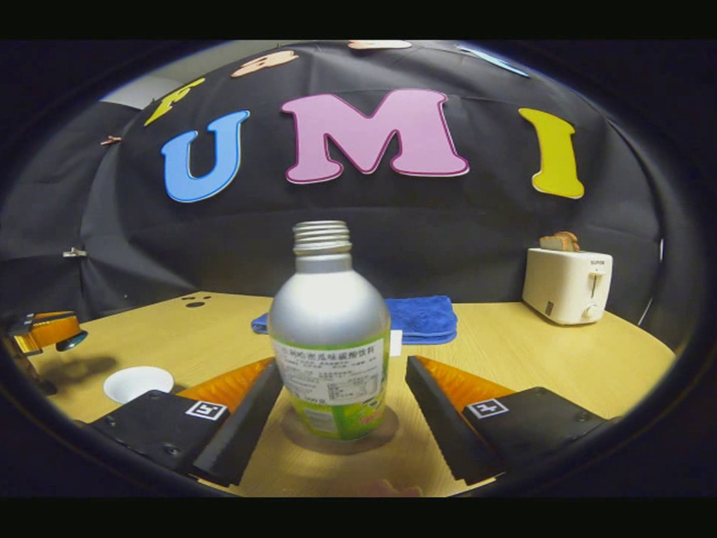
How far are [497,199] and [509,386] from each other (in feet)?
1.301

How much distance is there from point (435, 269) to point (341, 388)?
396mm

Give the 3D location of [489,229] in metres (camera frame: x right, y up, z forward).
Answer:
(0.276, 0.101, 0.405)

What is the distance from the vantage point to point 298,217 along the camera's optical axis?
447 mm

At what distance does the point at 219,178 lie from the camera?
0.402 metres

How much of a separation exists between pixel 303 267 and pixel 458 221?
392 mm

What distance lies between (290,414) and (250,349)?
0.145m

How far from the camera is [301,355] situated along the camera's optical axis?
9.9cm

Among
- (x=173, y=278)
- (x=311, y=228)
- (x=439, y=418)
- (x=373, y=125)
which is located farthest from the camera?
(x=173, y=278)

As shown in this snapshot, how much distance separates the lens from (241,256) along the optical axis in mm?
496

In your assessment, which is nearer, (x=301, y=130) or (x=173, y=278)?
(x=301, y=130)

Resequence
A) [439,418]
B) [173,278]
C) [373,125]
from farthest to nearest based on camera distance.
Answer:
[173,278], [373,125], [439,418]

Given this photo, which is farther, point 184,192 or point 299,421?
point 184,192

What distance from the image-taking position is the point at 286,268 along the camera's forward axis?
1.634 ft

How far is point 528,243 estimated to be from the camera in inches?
15.54

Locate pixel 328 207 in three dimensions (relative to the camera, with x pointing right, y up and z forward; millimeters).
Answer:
(-58, 140, 432)

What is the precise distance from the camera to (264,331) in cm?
31.8

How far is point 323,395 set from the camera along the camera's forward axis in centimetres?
10.4

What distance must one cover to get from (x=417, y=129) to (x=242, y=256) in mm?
508

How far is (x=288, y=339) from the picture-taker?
0.100m

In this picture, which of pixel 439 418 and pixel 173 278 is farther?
pixel 173 278

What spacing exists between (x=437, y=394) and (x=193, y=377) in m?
0.262

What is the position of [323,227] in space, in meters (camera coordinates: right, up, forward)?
(-0.017, 0.023, 0.110)
